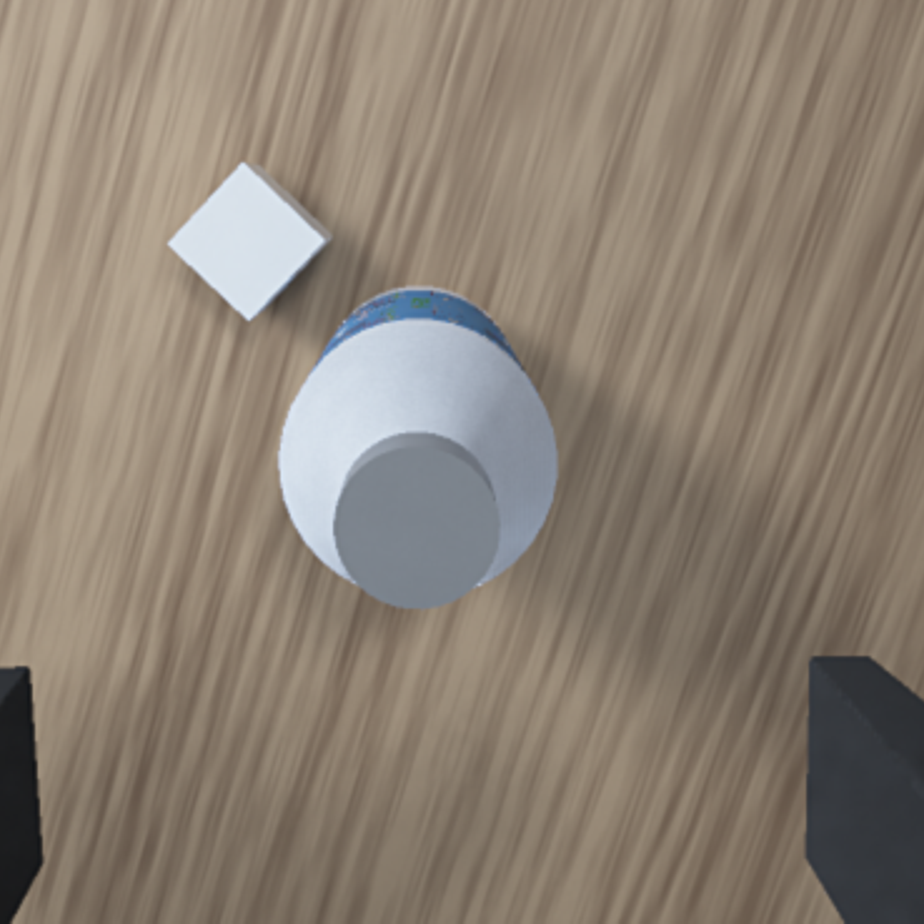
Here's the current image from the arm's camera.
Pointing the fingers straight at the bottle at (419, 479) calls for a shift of 0.1cm right and 0.9cm up.
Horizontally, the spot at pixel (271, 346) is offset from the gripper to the left.
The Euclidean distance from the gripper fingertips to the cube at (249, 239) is 22.1cm.
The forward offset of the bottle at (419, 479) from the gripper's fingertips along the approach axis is 8.4cm.
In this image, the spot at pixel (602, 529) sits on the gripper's right.
